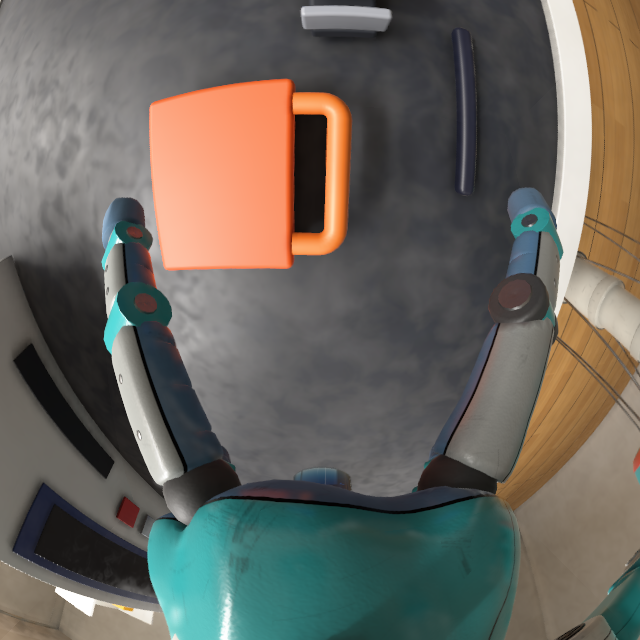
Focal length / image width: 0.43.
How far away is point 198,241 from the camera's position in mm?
186

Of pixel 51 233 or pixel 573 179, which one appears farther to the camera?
pixel 51 233

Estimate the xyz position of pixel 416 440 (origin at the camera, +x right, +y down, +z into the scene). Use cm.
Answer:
(14.8, 18.5, 37.6)

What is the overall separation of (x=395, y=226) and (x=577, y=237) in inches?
8.72

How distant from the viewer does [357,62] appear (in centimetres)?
14.6

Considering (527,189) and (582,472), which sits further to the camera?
(582,472)

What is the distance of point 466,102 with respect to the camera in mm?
145

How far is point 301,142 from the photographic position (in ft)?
0.604

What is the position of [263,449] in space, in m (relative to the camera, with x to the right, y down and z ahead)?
(-0.088, 0.202, 0.389)

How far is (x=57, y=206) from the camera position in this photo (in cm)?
19.3

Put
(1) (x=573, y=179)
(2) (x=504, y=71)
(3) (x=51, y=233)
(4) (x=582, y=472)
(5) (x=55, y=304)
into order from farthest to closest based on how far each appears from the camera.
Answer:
(4) (x=582, y=472) > (5) (x=55, y=304) > (3) (x=51, y=233) > (1) (x=573, y=179) > (2) (x=504, y=71)

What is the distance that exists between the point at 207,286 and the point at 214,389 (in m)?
0.143

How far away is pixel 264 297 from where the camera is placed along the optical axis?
255 mm

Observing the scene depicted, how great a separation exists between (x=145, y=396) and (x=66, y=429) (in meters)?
0.531

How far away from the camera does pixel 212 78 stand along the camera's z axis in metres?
0.150

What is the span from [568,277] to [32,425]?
0.782 meters

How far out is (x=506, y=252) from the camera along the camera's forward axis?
22.4cm

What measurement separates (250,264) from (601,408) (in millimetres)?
3803

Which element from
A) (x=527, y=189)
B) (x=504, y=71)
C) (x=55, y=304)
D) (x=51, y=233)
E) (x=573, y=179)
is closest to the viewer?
(x=527, y=189)

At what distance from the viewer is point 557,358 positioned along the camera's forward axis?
139.3 cm

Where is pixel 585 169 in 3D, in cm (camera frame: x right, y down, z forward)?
(27.9, -15.8, 15.7)

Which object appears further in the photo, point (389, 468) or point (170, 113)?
point (389, 468)

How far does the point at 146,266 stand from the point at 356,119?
0.642 ft
